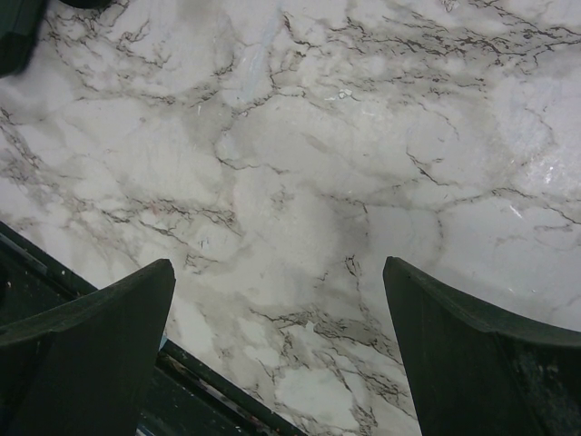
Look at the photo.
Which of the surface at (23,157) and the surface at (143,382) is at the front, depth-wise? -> That's the surface at (143,382).
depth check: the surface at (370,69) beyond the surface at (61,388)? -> Yep.
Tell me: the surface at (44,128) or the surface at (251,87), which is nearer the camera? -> It's the surface at (251,87).
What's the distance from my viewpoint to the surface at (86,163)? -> I'd say 11.5 in.
